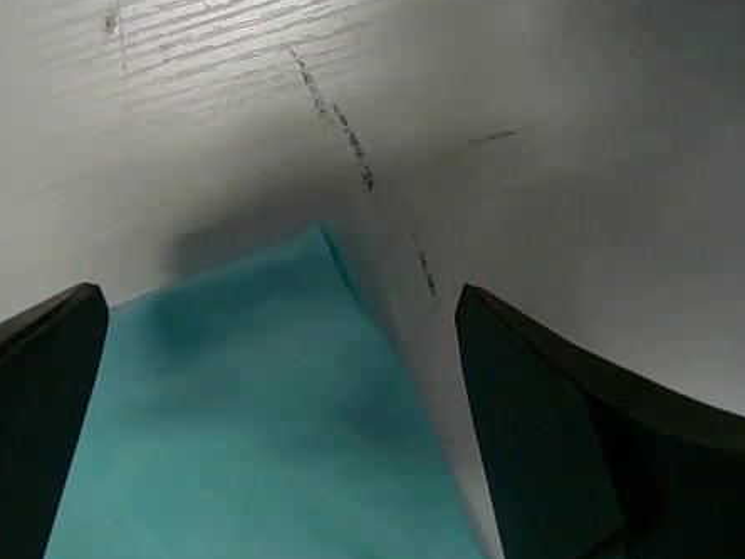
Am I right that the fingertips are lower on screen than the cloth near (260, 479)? no
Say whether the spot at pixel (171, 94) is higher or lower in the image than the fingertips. higher
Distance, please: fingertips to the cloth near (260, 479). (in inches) about 2.9 in
